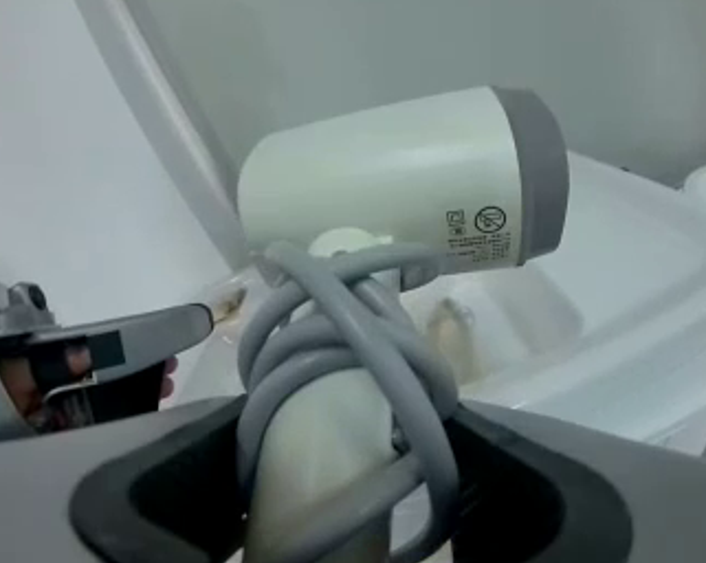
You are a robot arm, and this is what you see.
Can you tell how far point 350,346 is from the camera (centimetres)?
8.6 cm
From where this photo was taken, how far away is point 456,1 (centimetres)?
55.2 cm
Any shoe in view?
no
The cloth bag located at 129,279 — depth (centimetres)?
no cloth bag in view
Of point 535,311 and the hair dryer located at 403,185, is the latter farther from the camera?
no
